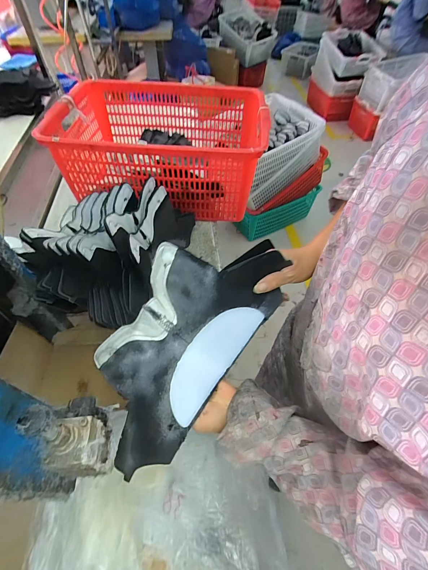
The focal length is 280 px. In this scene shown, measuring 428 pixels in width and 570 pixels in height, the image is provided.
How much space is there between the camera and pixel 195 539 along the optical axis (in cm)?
47.4

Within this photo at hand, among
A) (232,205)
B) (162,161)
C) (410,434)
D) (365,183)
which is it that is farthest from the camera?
(232,205)

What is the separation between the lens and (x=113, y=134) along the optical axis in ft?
3.238

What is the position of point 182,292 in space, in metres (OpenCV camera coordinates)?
(-0.049, 0.011, 0.436)

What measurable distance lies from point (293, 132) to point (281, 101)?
0.197 metres

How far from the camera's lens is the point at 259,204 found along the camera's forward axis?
1.541 m

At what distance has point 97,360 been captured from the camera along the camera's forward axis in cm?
45.7

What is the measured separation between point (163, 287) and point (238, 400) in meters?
0.200

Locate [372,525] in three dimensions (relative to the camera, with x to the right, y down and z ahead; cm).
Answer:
(12.5, 19.0, 22.5)

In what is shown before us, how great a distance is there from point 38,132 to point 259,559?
96.5 centimetres

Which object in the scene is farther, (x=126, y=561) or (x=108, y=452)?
(x=126, y=561)

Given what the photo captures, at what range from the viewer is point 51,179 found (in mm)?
989

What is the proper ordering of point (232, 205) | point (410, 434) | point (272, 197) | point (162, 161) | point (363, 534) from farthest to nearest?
1. point (272, 197)
2. point (232, 205)
3. point (162, 161)
4. point (363, 534)
5. point (410, 434)

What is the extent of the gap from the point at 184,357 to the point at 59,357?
0.414 meters

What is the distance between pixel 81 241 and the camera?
53.2cm

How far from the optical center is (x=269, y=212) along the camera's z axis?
1.647 metres

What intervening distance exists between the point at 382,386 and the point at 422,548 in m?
0.103

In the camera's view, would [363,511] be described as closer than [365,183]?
Yes

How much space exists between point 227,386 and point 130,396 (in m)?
0.143

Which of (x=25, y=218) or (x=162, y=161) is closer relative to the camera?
(x=162, y=161)

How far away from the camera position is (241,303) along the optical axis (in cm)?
41.7

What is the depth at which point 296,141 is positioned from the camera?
1334 mm

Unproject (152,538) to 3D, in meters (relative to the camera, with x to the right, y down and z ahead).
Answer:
(-0.102, 0.419, 0.469)
